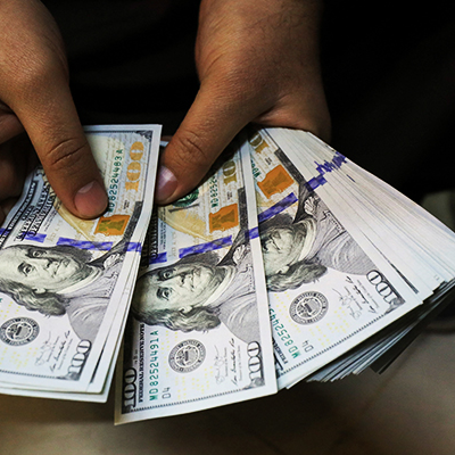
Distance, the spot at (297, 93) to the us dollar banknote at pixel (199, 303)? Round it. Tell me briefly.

Just about 0.10 m.

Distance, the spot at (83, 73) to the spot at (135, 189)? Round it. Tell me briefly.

Just about 0.06 m.

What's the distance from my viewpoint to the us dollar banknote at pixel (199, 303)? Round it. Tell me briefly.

0.22 m.

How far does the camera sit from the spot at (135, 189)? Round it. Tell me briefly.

Depth: 0.25 m.

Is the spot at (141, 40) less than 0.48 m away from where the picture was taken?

yes

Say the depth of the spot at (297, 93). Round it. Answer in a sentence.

I'd say 0.24 m.

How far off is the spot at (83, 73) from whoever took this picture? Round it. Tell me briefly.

Depth: 0.26 m.

